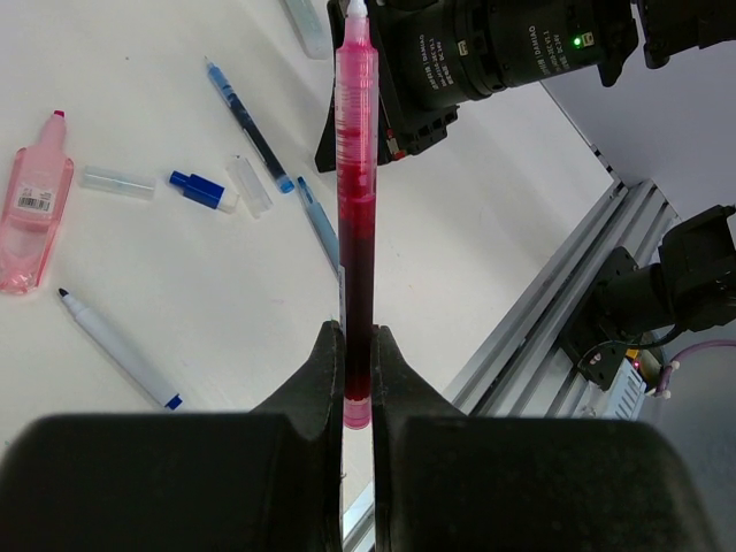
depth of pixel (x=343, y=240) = 0.111 metres
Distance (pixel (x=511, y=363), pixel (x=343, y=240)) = 0.319 metres
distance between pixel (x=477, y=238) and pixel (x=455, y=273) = 0.054 metres
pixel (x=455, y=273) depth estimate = 0.393 metres
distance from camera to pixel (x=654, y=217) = 0.632 metres
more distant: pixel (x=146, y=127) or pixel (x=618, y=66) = Pixel (x=146, y=127)
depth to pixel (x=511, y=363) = 0.390 metres
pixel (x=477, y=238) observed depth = 0.425 metres
